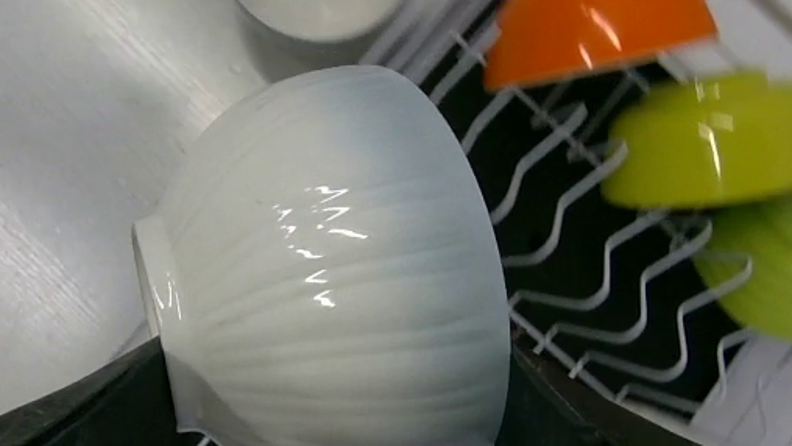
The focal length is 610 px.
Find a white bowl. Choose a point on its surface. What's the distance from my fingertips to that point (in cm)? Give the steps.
Where the fingertips would meet: at (336, 348), depth ≈ 14.9 cm
White bowl: at (323, 287), depth ≈ 11.8 cm
Ahead = object depth - fingertip depth = 11.8 - 14.9 = -3.1 cm
Right of the fingertips ≈ -0.1 cm
Down from the fingertips ≈ -1.6 cm
Straight-line distance = sqrt(ahead^2 + right^2 + down^2) = sqrt((-3.1)^2 + (-0.1)^2 + (-1.6)^2) = 3.5 cm
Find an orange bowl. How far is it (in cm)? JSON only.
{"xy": [607, 7], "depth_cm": 27.6}
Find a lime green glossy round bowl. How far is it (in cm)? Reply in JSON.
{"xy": [739, 136], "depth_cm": 28.8}
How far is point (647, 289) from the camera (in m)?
0.384
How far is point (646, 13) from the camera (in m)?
0.274
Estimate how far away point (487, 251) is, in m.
0.126
